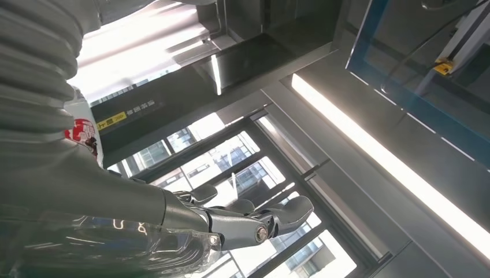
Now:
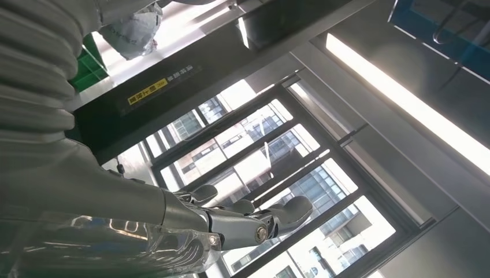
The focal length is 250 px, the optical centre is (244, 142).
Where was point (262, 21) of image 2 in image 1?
[229, 63]
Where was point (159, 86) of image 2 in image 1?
[117, 119]
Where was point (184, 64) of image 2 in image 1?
[146, 99]
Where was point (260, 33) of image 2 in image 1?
[227, 73]
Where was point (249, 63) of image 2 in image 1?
[212, 102]
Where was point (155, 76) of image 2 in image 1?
[115, 109]
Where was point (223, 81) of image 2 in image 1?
[185, 118]
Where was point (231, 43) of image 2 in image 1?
[196, 81]
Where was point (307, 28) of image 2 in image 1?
[268, 73]
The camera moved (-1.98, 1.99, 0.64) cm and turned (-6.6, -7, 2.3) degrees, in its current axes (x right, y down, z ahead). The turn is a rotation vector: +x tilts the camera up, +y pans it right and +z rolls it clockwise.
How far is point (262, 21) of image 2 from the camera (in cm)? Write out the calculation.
Same point in image 1: (229, 63)
Lens distortion: small
Corrected for the turn = (229, 63) rotated by (6.6, 7, -2.3) degrees = (256, 30)
Shift in y = 30 - 21 = 9 px, too small to triangulate
Depth ≈ 58.1 cm
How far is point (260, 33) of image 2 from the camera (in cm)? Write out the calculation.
Same point in image 1: (227, 73)
Lens distortion: small
Corrected for the turn = (227, 73) rotated by (6.6, 7, -2.3) degrees = (254, 41)
Shift in y = 41 - 33 = 8 px, too small to triangulate
Depth ≈ 56.5 cm
